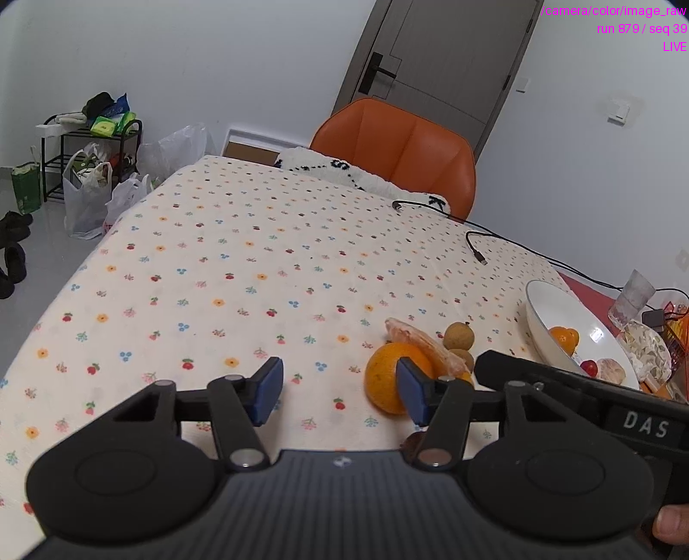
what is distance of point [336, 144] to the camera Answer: 81.0 cm
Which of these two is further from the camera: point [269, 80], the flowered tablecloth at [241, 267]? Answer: point [269, 80]
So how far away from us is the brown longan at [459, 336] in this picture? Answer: 23.8 cm
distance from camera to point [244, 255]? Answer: 25.9 cm
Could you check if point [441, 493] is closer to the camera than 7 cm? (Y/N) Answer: Y
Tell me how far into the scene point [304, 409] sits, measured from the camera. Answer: 16.6 cm
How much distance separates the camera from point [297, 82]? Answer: 134.0 cm
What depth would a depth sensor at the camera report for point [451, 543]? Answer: 3.6 cm
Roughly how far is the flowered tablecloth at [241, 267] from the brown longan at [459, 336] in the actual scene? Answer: 17.9 cm
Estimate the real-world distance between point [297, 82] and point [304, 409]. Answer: 160.6 cm
